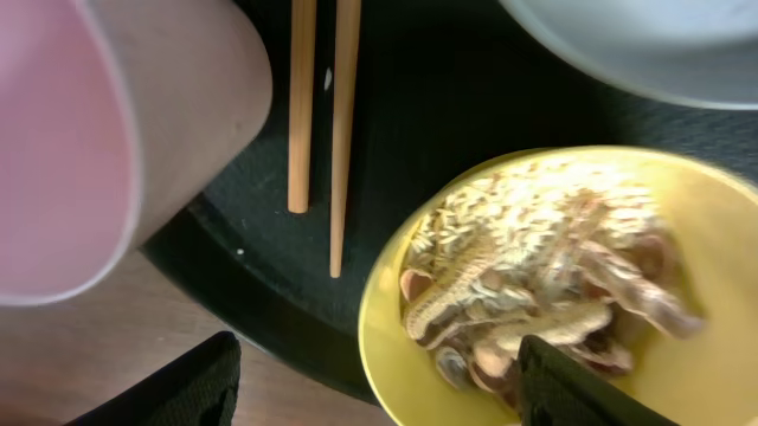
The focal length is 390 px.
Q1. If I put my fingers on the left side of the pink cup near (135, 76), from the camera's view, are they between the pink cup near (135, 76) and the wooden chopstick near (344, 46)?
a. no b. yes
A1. a. no

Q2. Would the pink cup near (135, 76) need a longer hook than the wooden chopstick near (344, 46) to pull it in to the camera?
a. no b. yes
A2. a. no

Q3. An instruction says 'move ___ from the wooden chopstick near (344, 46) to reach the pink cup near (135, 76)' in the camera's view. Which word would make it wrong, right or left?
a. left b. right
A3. b. right

